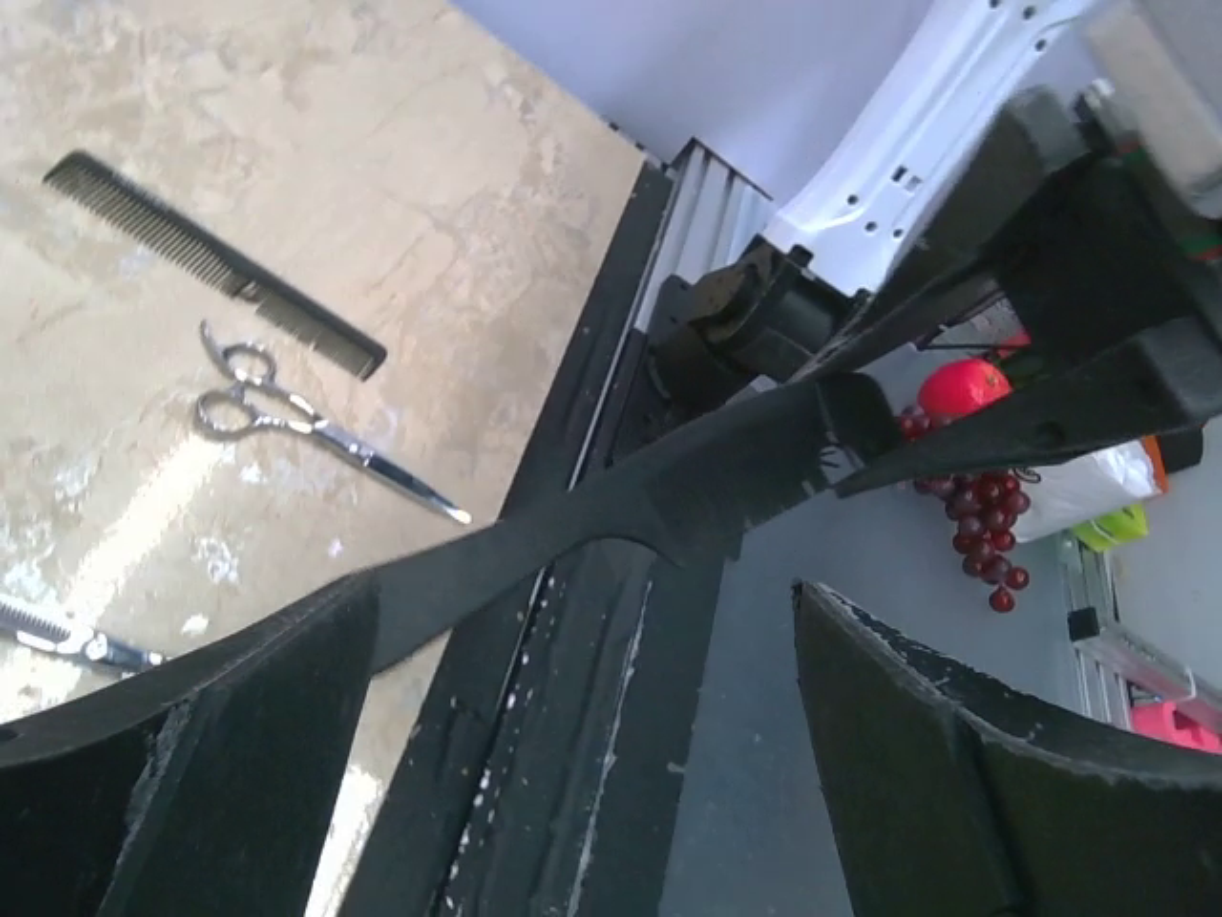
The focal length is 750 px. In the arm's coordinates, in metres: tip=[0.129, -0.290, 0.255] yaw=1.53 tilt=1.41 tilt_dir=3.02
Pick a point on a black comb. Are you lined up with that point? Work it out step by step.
Black comb: at (79, 176)
Going straight down, the gripper lands at: (331, 767)
Gap right in the picture ≈ -0.182 m
Gap up in the picture ≈ 0.267 m
Picture right, in the arm's axes = (cos(yaw), sin(yaw)) = (cos(1.53), sin(1.53)) = (0.041, 0.999)
Picture up, in the arm's axes = (-sin(yaw), cos(yaw)) = (-0.999, 0.041)
Move = gap right × picture right + gap up × picture up = -0.182 × (0.041, 0.999) + 0.267 × (-0.999, 0.041) = (-0.274, -0.171) m
Target = tip + move = (0.129, -0.290) + (-0.274, -0.171) = (-0.145, -0.461) m
Length of the move = √((-0.274)² + (-0.171)²) = 0.323 m
Lined up (within 0.02 m)? 0.323 ≥ 0.02, so no
